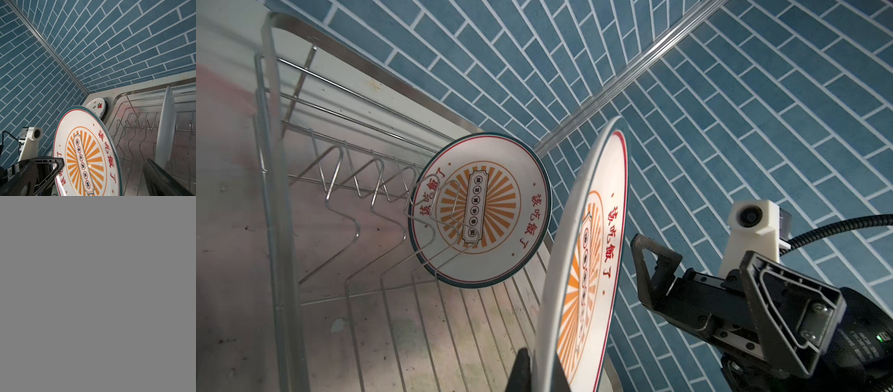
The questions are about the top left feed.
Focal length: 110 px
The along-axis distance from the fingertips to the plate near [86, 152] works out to 69 mm.
